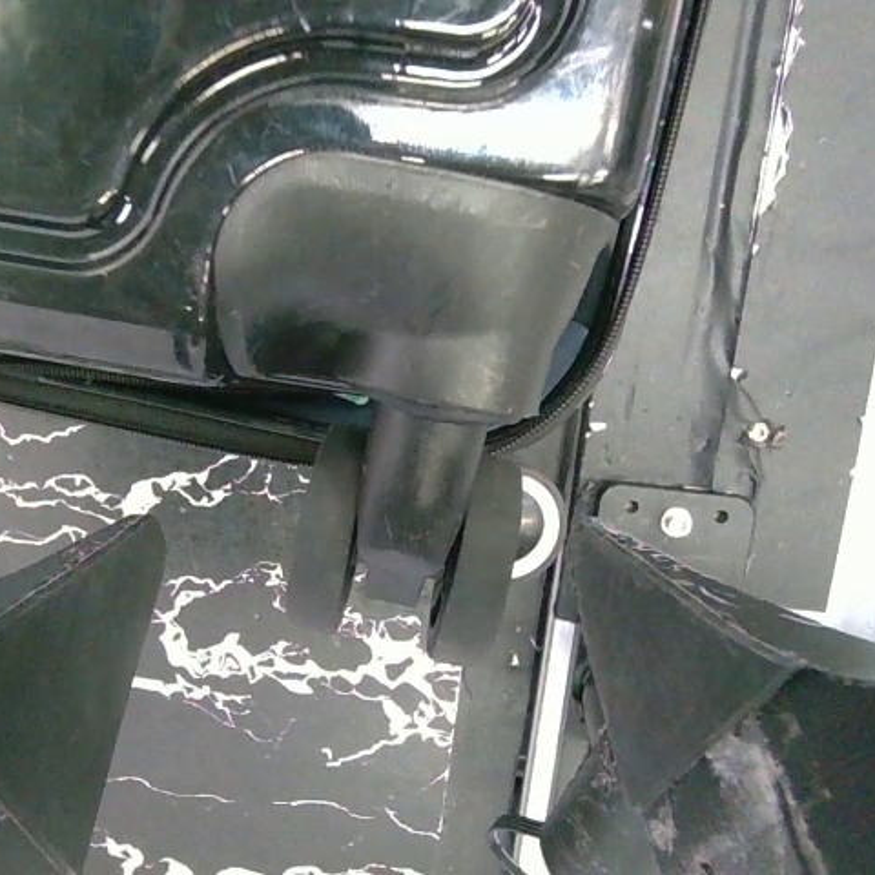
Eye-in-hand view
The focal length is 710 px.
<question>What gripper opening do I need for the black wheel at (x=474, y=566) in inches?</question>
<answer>approximately 0.6 in</answer>
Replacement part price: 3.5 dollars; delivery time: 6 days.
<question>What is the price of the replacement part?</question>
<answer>3.5 dollars</answer>
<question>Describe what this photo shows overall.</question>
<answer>A glossy black hard-shell suitcase fills the upper left, with a matte corner guard and a double caster wheel at its lower right corner. Beneath it is a black surface with white marble-like veins, next to plainer dark panels. Two dark, pointed gripper fingers reach in from the lower left and lower right.</answer>
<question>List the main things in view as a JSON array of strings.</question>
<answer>["black suitcase", "caster wheels", "corner guard", "zipper", "marble-patterned surface", "white ring", "metal bracket with screw", "gripper fingers"]</answer>
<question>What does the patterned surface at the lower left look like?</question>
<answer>Black with white marble-like veins</answer>
